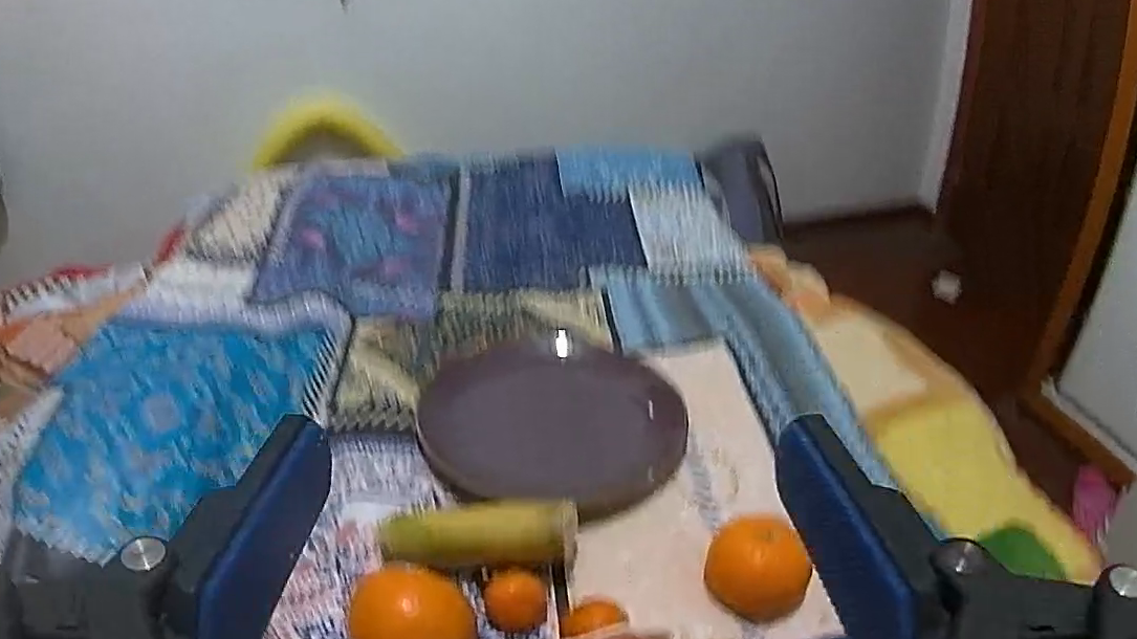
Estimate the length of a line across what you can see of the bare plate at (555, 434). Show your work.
Actual size ≈ 19.2 cm
Edge pixels: (418, 403), (686, 450)
Apparent size = √((686 − 418)² + (450 − 403)²) = 272 px
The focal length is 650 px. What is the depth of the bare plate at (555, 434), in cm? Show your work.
Depth = focal length × actual size ÷ apparent size = 650 × 19.2 ÷ 272 = 45.9 cm
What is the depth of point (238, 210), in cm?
66.4
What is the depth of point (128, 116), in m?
1.236
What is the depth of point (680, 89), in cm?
168.0
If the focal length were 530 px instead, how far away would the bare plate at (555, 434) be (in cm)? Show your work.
Depth = focal length × actual size ÷ apparent size = 530 × 19.2 ÷ 272 = 37.4 cm
